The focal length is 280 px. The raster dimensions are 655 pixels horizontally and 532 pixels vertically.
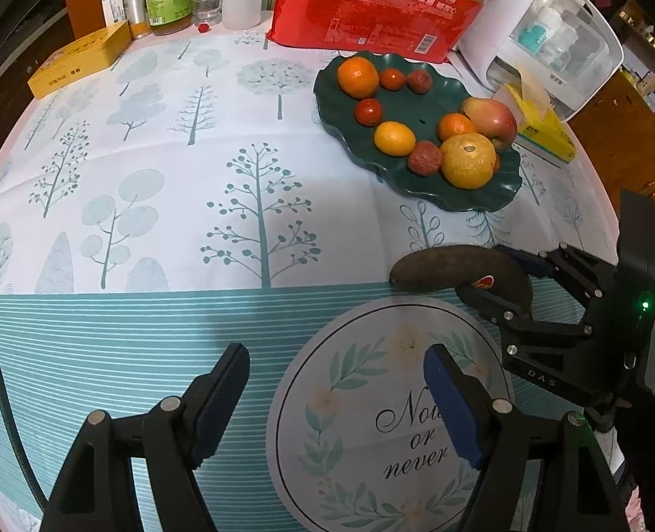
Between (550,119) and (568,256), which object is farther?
(550,119)

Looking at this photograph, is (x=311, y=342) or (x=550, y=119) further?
(x=550, y=119)

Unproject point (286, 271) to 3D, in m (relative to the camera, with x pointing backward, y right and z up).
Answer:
(-0.190, -0.028, -0.004)

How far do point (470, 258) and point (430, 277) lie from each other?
3.7 centimetres

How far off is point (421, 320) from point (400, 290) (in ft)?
0.09

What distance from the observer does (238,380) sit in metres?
0.10

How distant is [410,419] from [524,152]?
0.39m

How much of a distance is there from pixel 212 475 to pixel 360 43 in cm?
48.6

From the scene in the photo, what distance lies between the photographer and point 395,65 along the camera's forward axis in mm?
285

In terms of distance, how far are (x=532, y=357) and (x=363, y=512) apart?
6.09 inches

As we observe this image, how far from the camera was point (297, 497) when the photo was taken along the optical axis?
138 mm

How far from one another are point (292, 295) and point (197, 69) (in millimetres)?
297

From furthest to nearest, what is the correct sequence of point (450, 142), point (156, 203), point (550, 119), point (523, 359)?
1. point (550, 119)
2. point (450, 142)
3. point (156, 203)
4. point (523, 359)

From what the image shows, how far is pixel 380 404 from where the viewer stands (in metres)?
0.17

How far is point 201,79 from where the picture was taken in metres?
0.24

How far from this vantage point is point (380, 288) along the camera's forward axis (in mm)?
199

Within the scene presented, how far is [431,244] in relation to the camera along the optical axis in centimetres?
22.1

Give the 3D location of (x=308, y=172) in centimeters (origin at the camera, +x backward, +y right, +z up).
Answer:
(-22.2, -1.5, 7.7)

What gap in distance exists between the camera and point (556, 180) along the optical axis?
31.3 centimetres

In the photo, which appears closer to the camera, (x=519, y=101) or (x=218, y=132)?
(x=218, y=132)

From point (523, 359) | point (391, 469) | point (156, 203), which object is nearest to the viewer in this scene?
point (523, 359)

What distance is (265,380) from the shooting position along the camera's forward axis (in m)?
0.16

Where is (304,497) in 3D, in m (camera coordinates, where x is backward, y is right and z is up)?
(-0.139, -0.016, -0.153)
